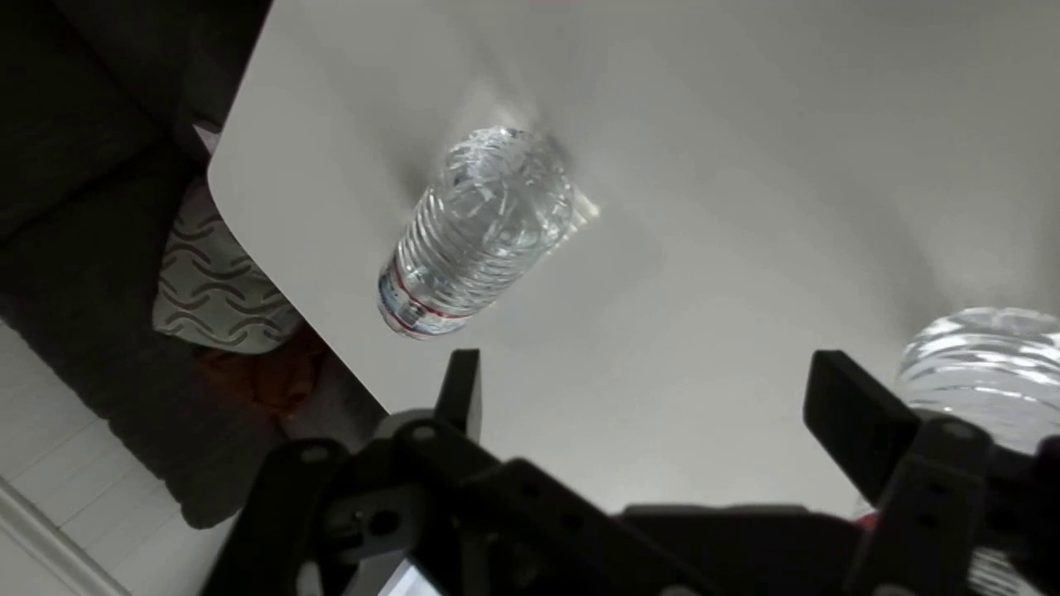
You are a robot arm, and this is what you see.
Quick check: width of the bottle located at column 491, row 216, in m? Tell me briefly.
Around 0.065 meters, I'd say.
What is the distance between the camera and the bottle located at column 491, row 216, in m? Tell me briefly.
Depth: 0.272 meters.
